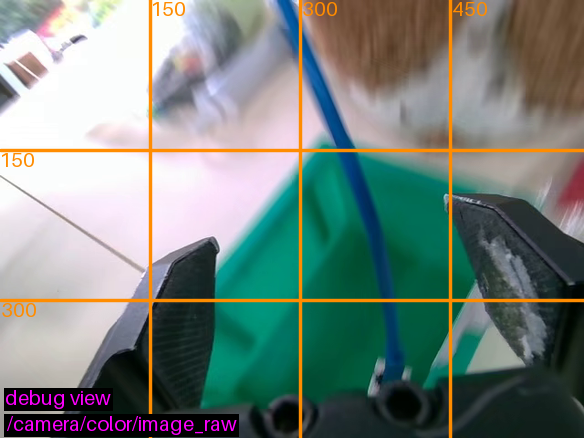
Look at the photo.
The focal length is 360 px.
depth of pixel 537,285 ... 6 cm.
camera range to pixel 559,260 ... 6 cm.
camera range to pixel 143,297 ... 7 cm.
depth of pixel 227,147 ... 38 cm.
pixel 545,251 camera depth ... 6 cm.
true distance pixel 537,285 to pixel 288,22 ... 9 cm.
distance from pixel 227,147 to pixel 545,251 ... 34 cm.
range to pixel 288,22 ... 10 cm.
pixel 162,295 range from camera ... 7 cm.
